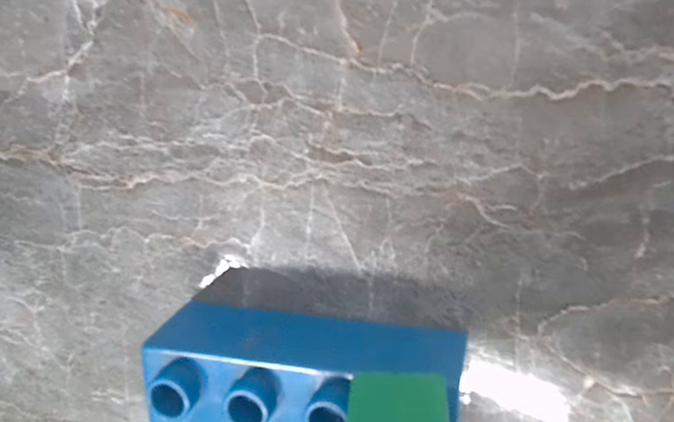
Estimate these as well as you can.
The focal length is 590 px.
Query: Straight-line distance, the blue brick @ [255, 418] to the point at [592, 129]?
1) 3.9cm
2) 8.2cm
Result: 2)
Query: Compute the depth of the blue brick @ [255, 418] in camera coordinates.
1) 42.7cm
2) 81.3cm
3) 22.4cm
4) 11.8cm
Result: 4)
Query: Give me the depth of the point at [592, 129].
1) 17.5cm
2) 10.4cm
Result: 2)
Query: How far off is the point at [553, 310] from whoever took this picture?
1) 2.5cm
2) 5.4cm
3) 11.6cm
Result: 3)
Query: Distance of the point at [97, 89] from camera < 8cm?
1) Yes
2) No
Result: 2)
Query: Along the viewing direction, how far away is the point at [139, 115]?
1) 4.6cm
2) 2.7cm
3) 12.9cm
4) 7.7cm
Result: 3)
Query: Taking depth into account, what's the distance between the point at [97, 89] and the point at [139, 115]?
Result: 1.0cm.
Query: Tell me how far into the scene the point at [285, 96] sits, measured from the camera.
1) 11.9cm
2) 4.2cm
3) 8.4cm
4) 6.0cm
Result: 1)
